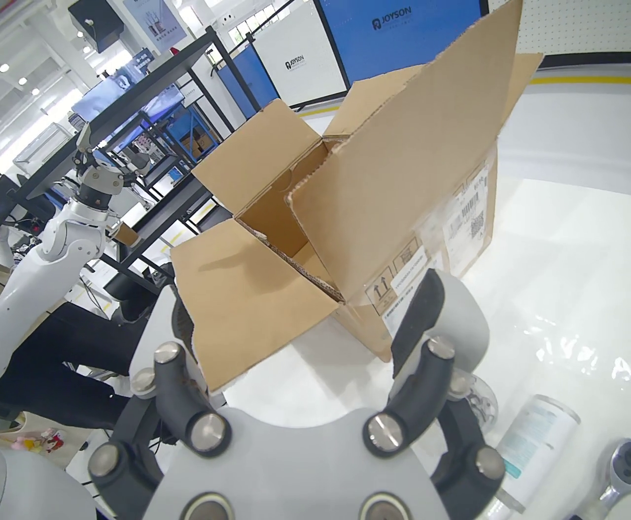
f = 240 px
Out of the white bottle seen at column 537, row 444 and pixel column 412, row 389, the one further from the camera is the white bottle seen at column 537, row 444.
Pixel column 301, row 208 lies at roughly 122 mm from the camera.
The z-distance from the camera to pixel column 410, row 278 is 241 mm.
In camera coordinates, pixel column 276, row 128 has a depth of 456 mm.
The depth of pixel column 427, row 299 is 90 mm.
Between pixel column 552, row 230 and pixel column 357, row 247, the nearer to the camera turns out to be pixel column 357, row 247.
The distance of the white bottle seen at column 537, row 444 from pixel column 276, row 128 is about 556 mm.
